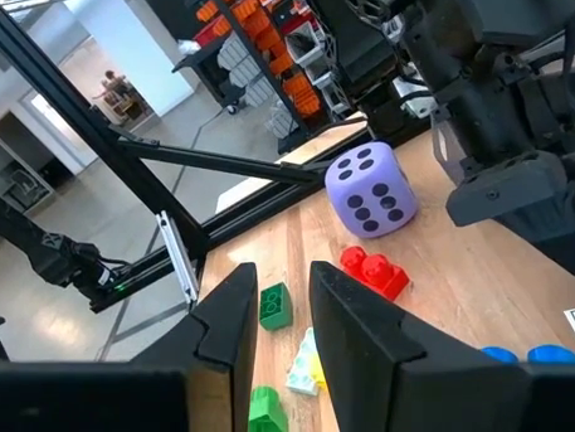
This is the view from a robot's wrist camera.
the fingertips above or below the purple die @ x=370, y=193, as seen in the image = below
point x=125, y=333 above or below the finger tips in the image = below
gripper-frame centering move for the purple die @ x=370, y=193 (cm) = right by 12.4, then down by 8.1
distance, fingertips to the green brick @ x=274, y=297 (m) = 0.363
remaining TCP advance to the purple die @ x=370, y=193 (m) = 0.311
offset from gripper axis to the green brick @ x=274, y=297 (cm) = right by 2.6, then down by 20.2
